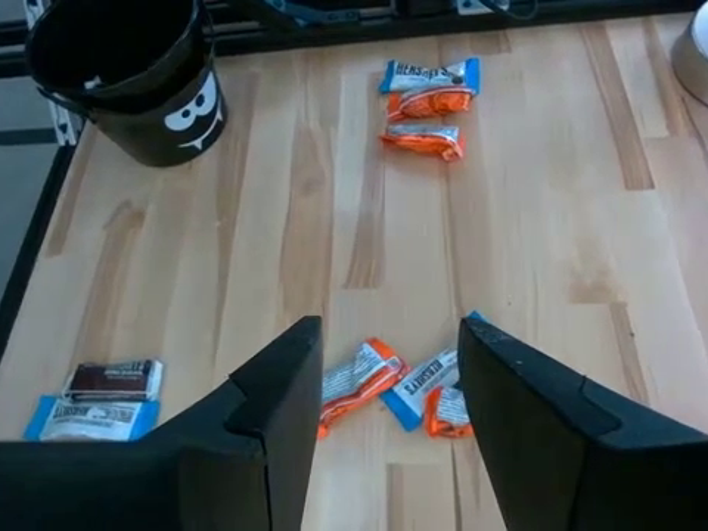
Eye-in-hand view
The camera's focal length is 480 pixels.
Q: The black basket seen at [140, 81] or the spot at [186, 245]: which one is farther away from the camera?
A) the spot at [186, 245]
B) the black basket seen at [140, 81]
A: A)
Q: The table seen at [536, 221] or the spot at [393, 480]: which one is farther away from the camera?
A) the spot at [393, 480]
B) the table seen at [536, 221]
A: B)
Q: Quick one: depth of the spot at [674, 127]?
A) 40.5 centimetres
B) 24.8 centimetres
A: A)
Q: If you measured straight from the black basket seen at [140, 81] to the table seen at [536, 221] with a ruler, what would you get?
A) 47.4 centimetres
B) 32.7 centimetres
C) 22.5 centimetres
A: B)
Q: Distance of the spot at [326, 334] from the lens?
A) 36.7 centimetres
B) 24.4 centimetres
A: A)
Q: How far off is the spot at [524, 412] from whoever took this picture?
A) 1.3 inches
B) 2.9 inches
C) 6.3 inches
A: B)
